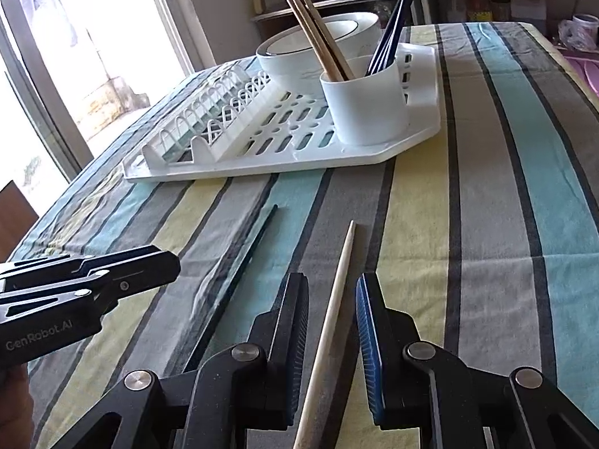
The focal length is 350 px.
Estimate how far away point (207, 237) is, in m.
0.28
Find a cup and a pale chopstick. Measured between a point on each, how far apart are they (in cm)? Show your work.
Cup: pixel (368, 108), depth ≈ 27.4 cm
Pale chopstick: pixel (326, 363), depth ≈ 16.9 cm
Difference in the image plane ≈ 16.1 cm
Depth difference = 27.4 - 16.9 = 10.5 cm
Distance = sqrt(difference in the image plane^2 + depth difference^2) = sqrt(16.1^2 + 10.5^2) = 19.2 cm
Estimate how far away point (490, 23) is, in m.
0.53
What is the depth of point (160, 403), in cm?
6.3
